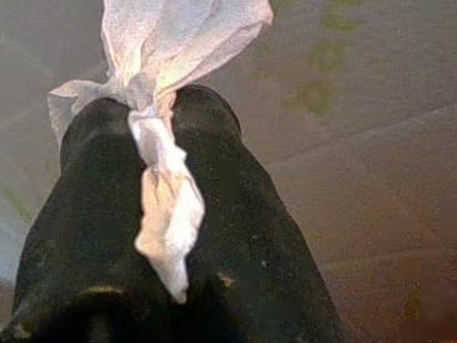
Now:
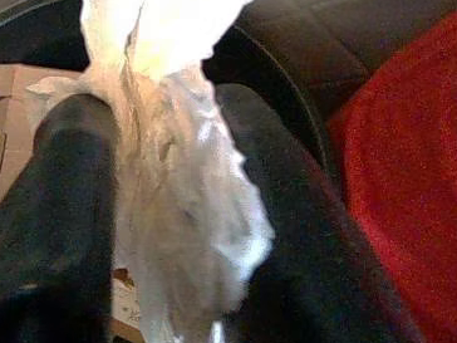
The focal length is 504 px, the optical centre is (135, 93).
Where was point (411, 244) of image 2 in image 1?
out of view
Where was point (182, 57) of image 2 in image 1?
moved
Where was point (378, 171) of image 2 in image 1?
out of view
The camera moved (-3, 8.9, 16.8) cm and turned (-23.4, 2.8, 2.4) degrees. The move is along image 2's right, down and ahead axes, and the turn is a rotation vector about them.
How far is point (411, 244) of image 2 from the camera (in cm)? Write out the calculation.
Same point in image 1: out of view, so can't triangulate
Estimated depth ≈ 28.3 cm
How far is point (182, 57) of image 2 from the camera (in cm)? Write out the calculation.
Same point in image 1: it moved, so can't triangulate
Estimated depth ≈ 9.1 cm
